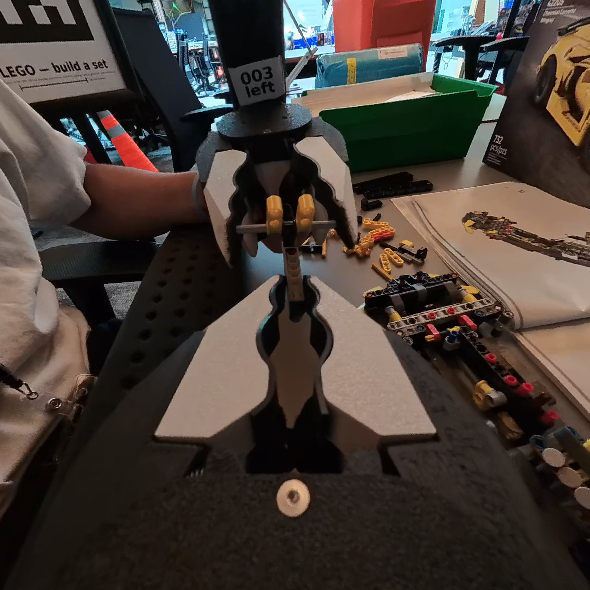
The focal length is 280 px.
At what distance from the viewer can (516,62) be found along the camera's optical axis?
1185mm

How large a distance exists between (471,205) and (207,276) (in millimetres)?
357

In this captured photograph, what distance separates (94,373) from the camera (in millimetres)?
280

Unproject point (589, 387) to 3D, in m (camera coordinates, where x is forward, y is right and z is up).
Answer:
(0.180, 0.196, -0.063)

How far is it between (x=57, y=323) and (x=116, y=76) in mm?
502

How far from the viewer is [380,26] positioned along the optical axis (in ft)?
3.526

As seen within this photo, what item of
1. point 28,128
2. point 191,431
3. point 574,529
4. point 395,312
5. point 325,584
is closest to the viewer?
point 325,584

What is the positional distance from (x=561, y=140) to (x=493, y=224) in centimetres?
14.8

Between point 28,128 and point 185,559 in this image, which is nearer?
point 185,559

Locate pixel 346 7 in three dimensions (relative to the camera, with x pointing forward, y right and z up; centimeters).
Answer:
(119.2, 21.2, 116.7)

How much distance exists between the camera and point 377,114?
44.0 cm

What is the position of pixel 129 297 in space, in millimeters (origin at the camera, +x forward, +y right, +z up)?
(1391, -819, -21)

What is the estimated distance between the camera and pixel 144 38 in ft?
3.733

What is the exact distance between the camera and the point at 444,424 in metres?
0.064

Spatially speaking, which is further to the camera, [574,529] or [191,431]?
[574,529]

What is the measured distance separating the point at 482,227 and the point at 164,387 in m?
0.386

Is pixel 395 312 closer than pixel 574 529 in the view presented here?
No

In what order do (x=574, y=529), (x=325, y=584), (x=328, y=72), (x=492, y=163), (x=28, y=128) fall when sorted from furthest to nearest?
(x=328, y=72) > (x=492, y=163) > (x=28, y=128) > (x=574, y=529) > (x=325, y=584)

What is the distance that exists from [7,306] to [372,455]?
305 mm

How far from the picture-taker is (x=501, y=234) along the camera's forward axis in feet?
1.045

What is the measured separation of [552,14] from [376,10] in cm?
96.0

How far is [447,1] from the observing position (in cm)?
415.6

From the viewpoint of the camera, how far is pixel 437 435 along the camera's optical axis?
0.062 m
